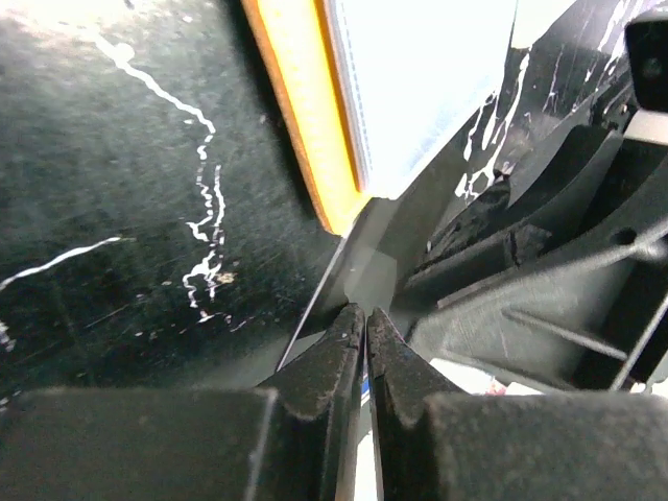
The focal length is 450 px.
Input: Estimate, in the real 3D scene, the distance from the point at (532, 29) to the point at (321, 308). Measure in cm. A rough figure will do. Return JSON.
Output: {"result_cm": 10}
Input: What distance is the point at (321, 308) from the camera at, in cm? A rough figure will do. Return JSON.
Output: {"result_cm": 14}
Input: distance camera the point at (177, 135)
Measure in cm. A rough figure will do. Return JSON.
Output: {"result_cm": 7}
